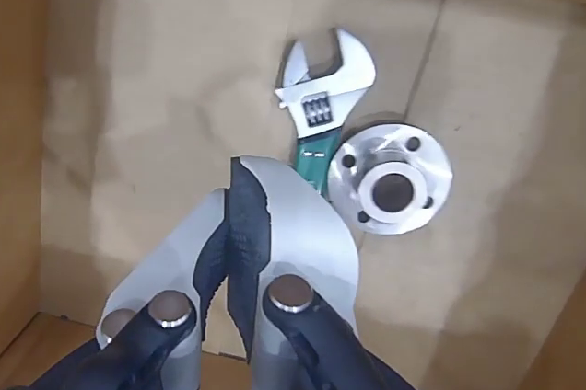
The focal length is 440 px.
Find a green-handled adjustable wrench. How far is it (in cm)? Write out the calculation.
Location: (320, 106)
Edges: (278, 87), (347, 117)
Size in the image = √((347 − 278)² + (117 − 87)²) = 75 px
Physical size ≈ 3.4 cm
Depth = focal length × physical size / size in the image = 440 × 3.4 / 75 = 19.9 cm
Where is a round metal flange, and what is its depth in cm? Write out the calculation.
Location: (389, 177)
Edges: (327, 178), (451, 178)
Size in the image = 451 − 327 = 124 px
Physical size ≈ 5.7 cm
Depth = focal length × physical size / size in the image = 440 × 5.7 / 124 = 20.2 cm
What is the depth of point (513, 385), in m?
0.255
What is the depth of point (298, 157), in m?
0.212
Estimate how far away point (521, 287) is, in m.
0.230
